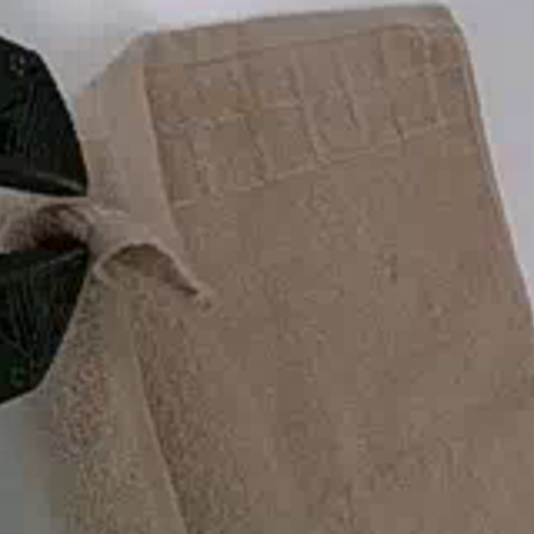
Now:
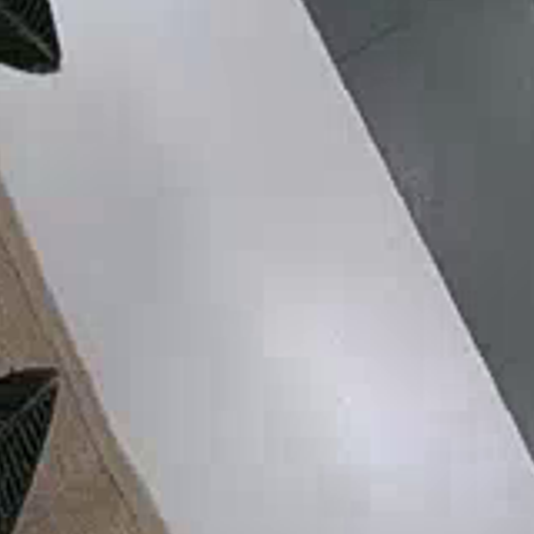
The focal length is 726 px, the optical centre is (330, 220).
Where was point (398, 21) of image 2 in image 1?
hidden
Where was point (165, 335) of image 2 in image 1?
[528, 255]
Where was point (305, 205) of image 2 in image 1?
out of view
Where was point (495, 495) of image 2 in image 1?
out of view
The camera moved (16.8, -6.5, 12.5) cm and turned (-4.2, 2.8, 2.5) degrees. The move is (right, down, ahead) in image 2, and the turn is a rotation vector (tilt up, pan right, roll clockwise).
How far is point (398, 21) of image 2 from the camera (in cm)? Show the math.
In image 1: hidden, so can't triangulate
Estimated depth ≈ 159.3 cm
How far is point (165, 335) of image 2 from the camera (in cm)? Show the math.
In image 1: (528, 255)
Lens distortion: small
With the camera's turn undone = (528, 255) rotated by (4.2, -2.8, -2.5) degrees = (490, 194)
Parallax in x = 490 - 165 = 325 px
Pixels from centre = 490 - 330 = 160 px
Depth = (focal length · move right - pixels from centre · move ahead) / parallax = (726 · 16.8 - 160 · 12.5) / 325 = (12196.8 - 2000) / 325 = 10196.8 / 325 = 31.4 cm
